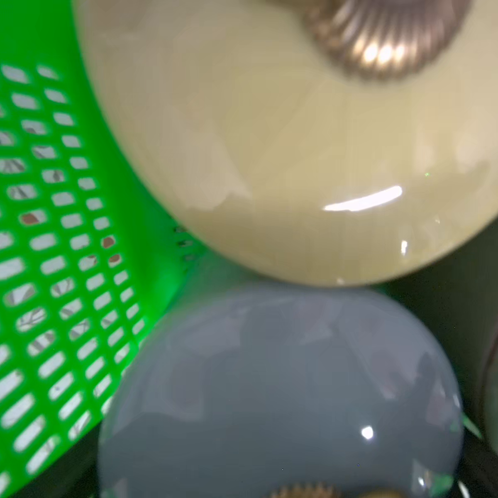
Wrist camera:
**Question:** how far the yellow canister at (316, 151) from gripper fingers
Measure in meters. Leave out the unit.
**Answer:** 0.085

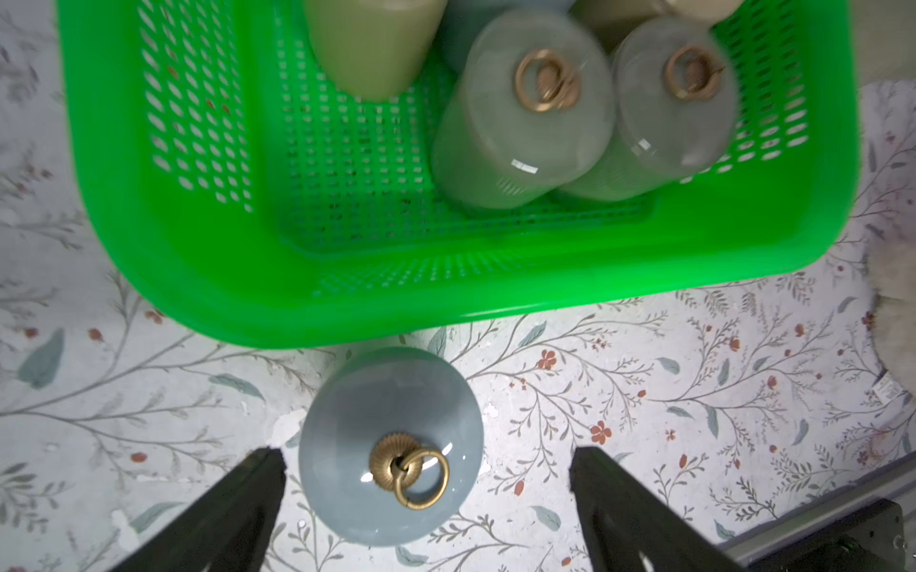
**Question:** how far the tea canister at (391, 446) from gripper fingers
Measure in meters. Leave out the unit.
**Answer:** 0.035

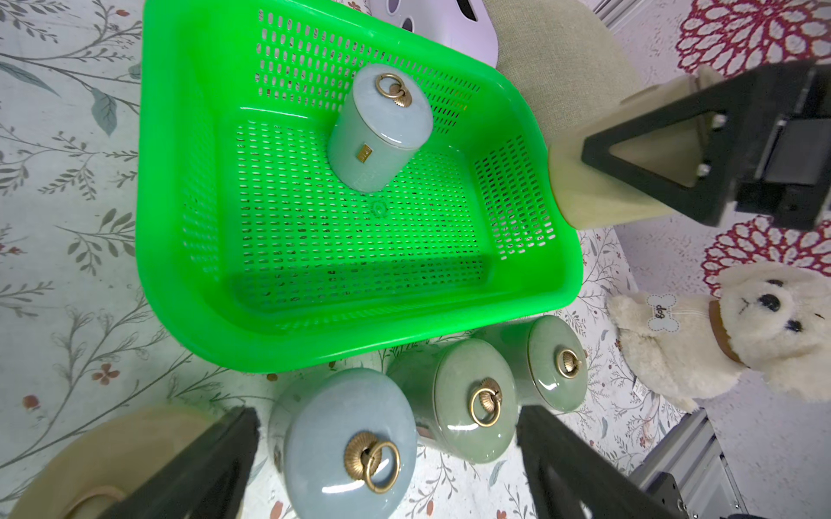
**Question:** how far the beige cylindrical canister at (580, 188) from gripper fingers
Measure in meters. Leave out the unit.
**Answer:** 0.198

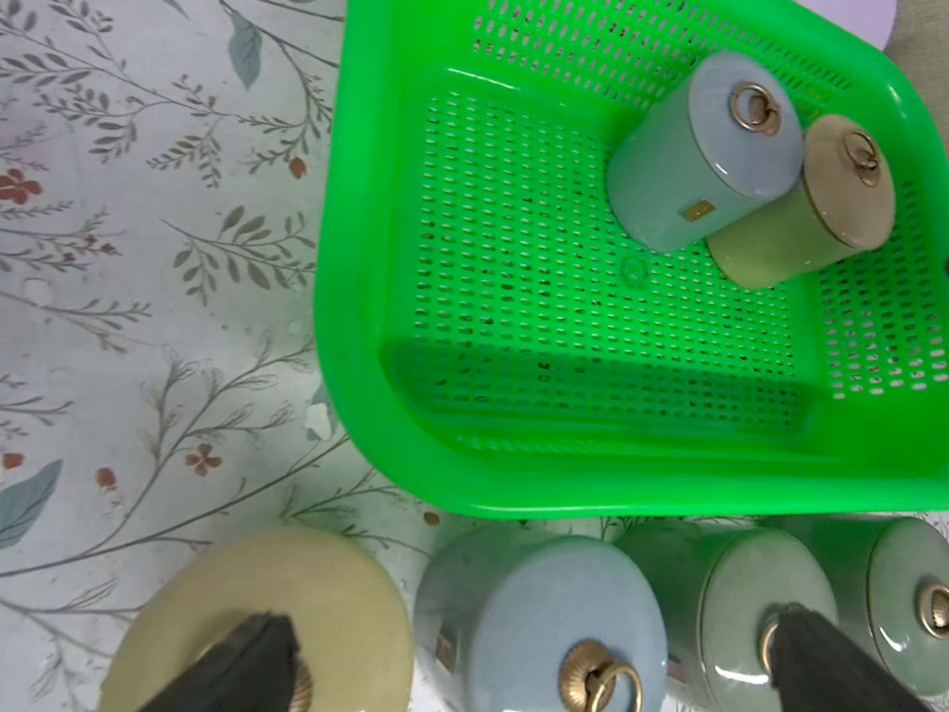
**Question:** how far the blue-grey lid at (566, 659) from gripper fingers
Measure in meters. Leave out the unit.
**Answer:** 0.095

